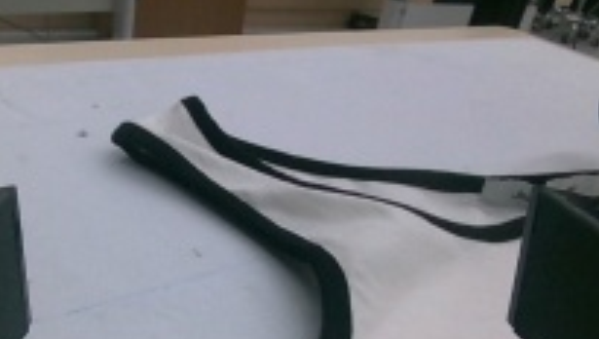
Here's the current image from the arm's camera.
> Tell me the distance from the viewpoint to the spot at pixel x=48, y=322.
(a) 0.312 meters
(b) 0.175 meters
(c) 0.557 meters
(b) 0.175 meters
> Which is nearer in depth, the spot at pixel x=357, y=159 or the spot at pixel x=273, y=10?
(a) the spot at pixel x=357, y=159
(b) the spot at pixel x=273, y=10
(a) the spot at pixel x=357, y=159
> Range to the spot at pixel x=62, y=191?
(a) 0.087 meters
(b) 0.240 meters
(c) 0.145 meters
(b) 0.240 meters
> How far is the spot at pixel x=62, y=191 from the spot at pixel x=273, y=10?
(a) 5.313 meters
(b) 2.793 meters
(b) 2.793 meters
